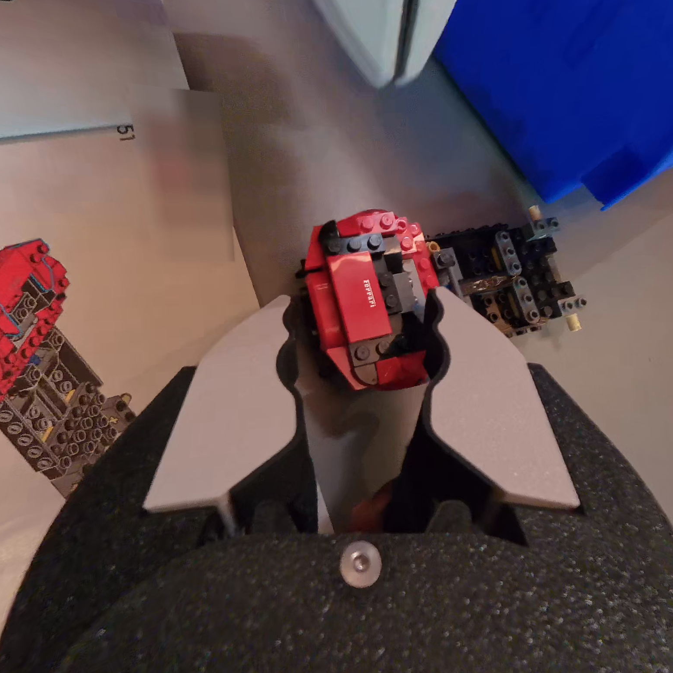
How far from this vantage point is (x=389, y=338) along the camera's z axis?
0.13 meters

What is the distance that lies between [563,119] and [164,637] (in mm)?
194

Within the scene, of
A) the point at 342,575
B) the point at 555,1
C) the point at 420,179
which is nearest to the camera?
the point at 342,575

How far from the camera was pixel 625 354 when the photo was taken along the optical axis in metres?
0.17

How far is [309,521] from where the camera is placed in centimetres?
13.2

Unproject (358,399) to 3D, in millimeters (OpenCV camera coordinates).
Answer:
(10, 26, 146)

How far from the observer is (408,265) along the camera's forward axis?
14.1 cm

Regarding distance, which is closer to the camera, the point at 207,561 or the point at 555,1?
the point at 207,561

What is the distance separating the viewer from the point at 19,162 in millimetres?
143

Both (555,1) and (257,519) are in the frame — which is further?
(555,1)

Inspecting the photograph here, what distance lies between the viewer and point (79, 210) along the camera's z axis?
0.14 meters

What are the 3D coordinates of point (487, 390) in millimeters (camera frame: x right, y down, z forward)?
(36, 13, 81)

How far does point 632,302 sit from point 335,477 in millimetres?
183

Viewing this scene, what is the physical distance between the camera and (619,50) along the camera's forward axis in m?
0.11

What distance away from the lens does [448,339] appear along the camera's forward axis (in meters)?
0.10

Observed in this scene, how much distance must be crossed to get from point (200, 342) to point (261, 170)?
8.3 cm

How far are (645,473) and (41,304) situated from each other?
0.27m

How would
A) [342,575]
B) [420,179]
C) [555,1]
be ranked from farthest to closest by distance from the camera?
[420,179] → [555,1] → [342,575]

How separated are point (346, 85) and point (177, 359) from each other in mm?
159

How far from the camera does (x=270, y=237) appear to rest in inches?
6.07

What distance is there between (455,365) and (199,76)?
17.7 cm

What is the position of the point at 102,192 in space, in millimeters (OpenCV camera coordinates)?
(-92, -57, 146)

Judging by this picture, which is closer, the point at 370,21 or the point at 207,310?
the point at 370,21
